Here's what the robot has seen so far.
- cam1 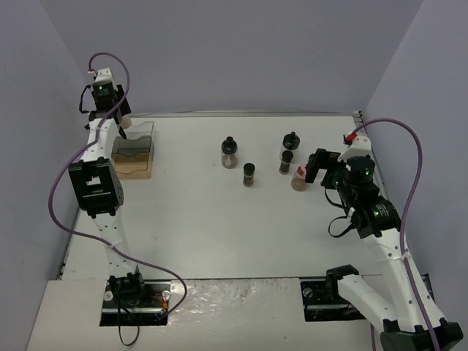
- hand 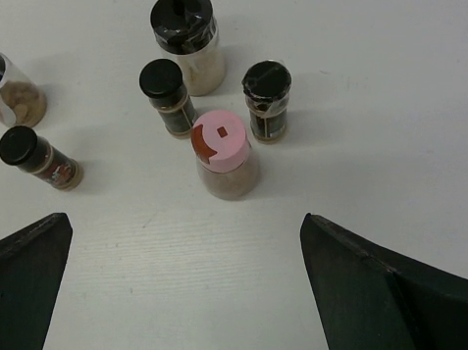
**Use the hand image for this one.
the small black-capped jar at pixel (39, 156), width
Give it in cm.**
3.6

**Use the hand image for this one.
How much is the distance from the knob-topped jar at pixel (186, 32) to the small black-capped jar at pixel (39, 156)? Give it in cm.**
18.3

